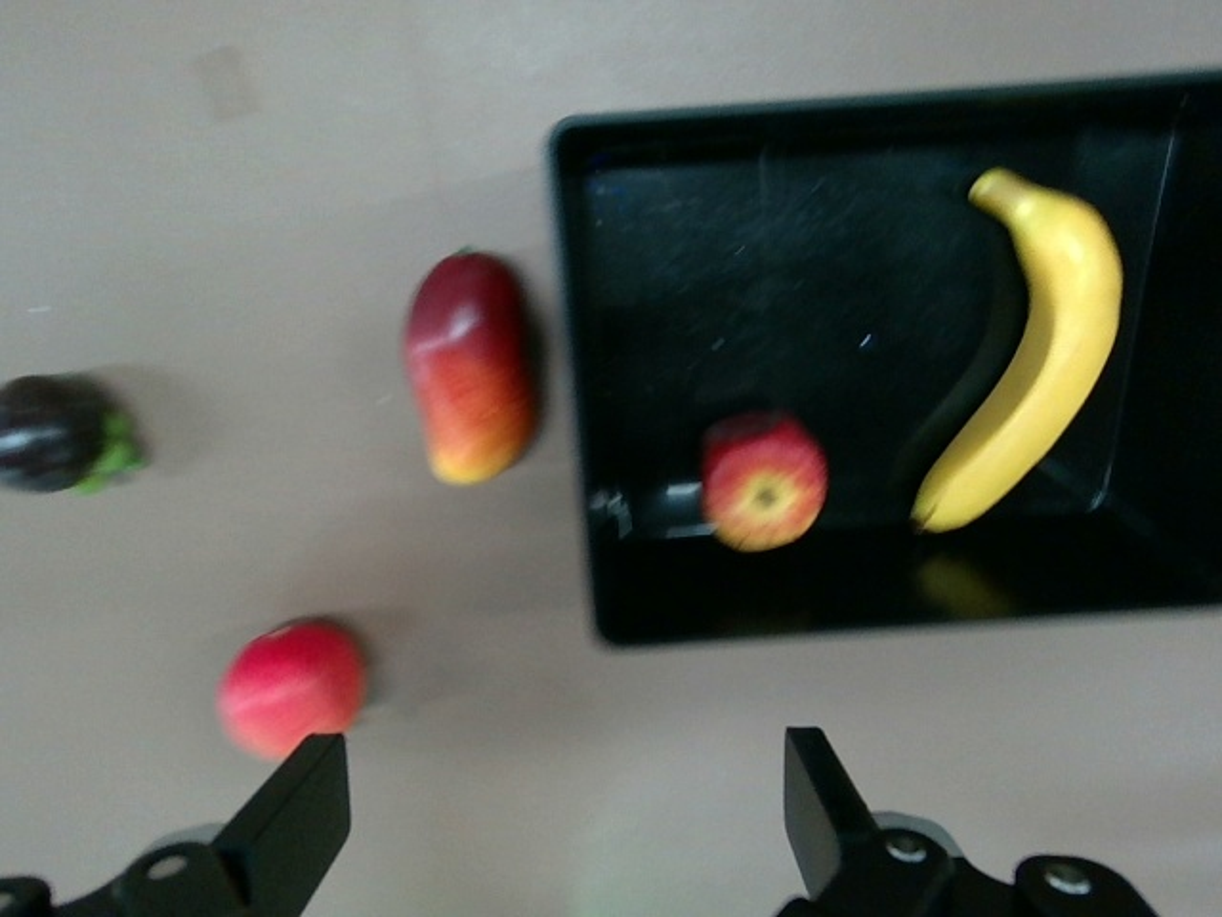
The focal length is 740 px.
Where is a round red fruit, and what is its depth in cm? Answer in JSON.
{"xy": [293, 688], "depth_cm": 42.4}
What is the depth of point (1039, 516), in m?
0.442
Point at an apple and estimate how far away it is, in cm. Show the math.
Position in the image: (764, 482)
Opposite edges: (764, 413), (764, 551)
Size in the image = 551 - 413 = 138 px
Physical size: about 7.2 cm
Depth = focal length * physical size / size in the image = 740 * 7.2 / 138 = 38.6 cm
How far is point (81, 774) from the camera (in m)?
0.521
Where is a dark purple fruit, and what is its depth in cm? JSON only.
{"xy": [60, 434], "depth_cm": 38.0}
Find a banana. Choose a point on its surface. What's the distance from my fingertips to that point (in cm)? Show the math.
Where the fingertips would meet: at (570, 746), depth: about 16.4 cm
Banana: at (1041, 373), depth: about 37.7 cm
Forward = object depth - fingertip depth = 37.7 - 16.4 = 21.3 cm
Right of the fingertips: about 22.8 cm
Down from the fingertips: about -11.0 cm
Total distance = sqrt(forward^2 + right^2 + down^2) = sqrt(21.3^2 + 22.8^2 + (-11.0)^2) = 33.1 cm
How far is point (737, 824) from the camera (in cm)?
54.1
